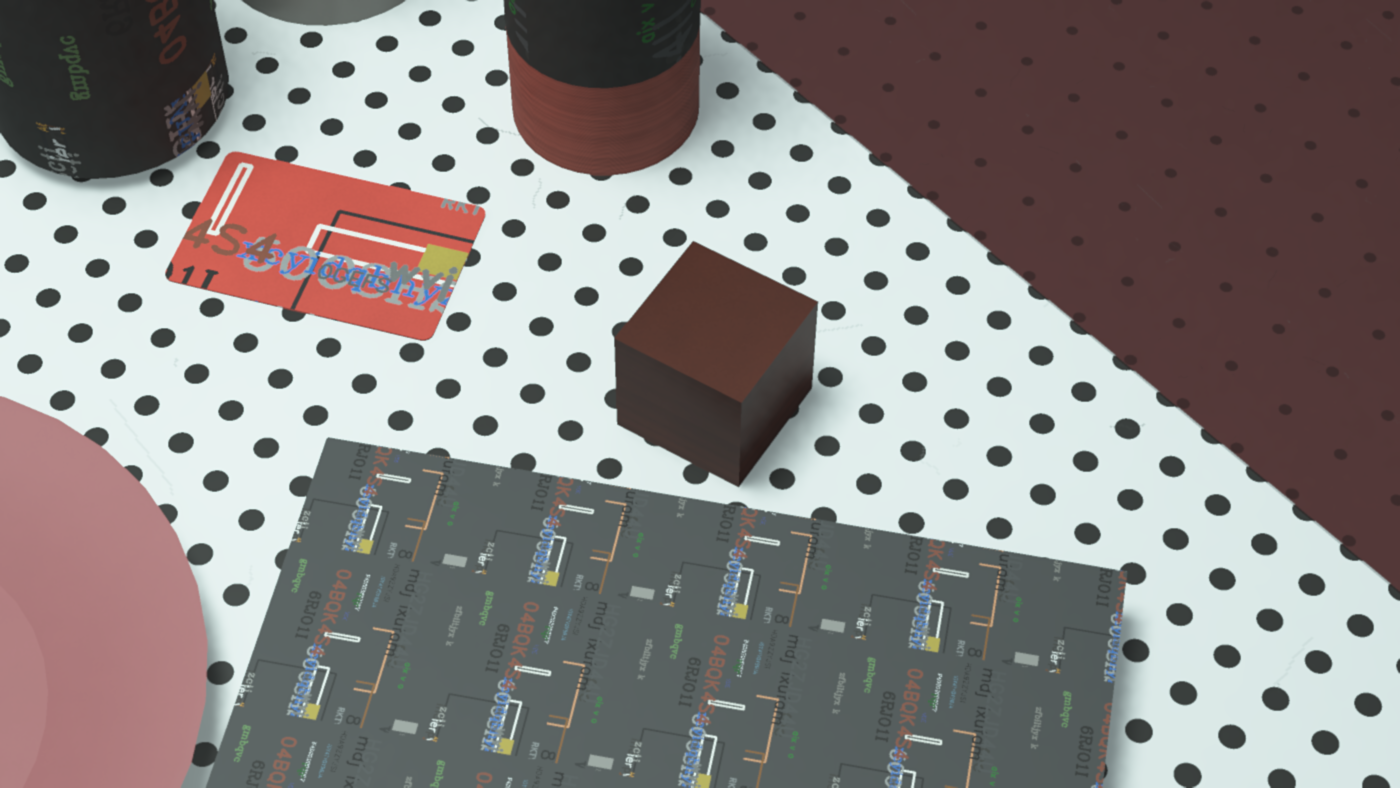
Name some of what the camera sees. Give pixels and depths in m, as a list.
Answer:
- cube [715, 362]: 0.704 m

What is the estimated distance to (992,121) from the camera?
2035 millimetres

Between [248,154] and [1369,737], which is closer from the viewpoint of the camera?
[1369,737]

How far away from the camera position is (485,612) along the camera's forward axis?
2.226ft

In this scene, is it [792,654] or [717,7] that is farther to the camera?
[717,7]

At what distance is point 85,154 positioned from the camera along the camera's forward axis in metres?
0.779

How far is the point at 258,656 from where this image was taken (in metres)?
0.670

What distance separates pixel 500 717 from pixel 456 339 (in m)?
0.143

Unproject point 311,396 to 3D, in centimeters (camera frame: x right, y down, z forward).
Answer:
(-11.4, 0.1, 74.7)

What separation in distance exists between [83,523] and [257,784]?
0.338 ft

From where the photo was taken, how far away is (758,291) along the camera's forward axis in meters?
0.719

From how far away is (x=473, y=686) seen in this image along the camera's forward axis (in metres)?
0.665

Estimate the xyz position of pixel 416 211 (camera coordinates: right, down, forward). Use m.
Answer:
(-0.088, -0.056, 0.788)

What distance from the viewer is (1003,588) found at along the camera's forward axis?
2.244ft

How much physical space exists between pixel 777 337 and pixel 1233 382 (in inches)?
48.57

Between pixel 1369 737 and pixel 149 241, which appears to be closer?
pixel 1369 737

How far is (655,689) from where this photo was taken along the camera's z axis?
66.5 cm

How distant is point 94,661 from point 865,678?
0.206m
